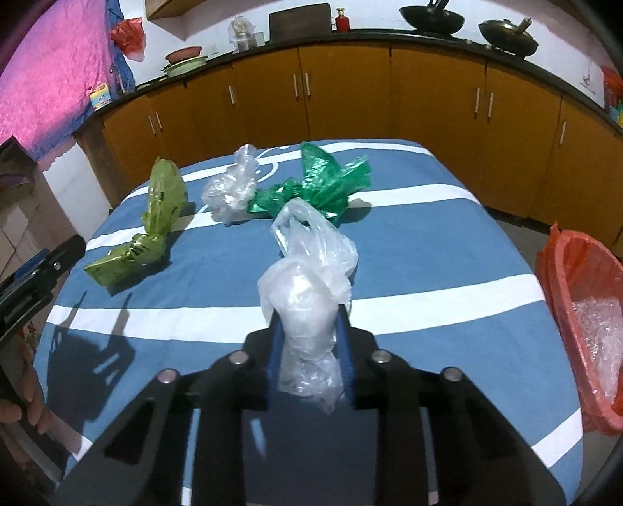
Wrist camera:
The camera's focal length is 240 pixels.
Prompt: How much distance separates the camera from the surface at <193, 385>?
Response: roughly 6.4 centimetres

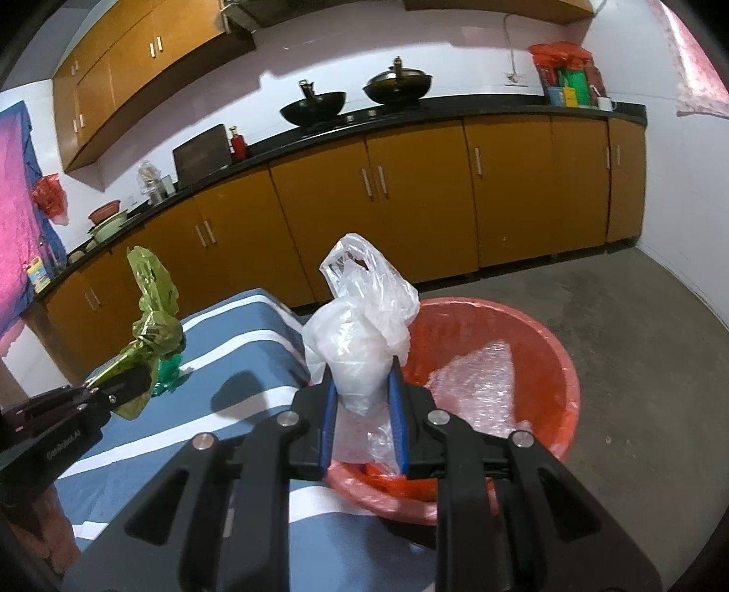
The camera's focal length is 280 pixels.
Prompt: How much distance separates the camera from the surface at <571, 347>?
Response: roughly 75.9 centimetres

